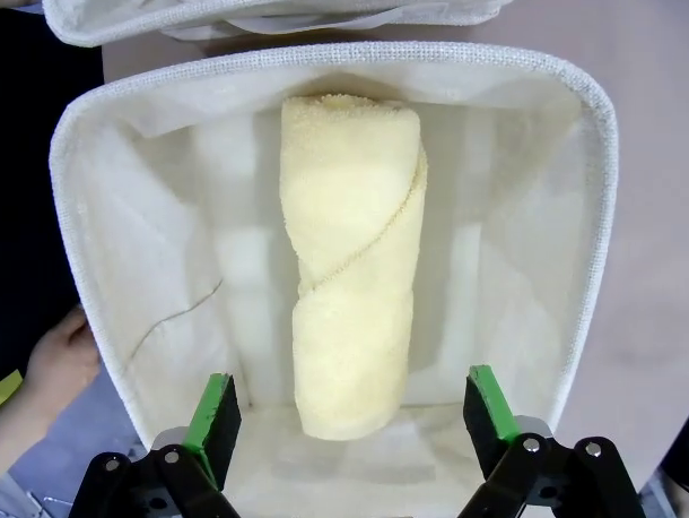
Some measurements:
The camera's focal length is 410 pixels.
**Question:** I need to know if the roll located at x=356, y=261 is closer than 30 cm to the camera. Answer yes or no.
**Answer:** Yes

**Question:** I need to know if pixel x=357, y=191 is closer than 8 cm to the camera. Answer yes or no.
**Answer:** No

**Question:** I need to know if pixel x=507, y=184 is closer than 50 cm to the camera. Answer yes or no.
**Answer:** Yes

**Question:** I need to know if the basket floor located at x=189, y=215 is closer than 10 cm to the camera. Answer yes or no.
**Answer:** No

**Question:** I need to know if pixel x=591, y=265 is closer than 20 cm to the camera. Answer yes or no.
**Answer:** Yes

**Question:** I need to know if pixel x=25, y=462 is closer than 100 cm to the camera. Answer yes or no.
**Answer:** No

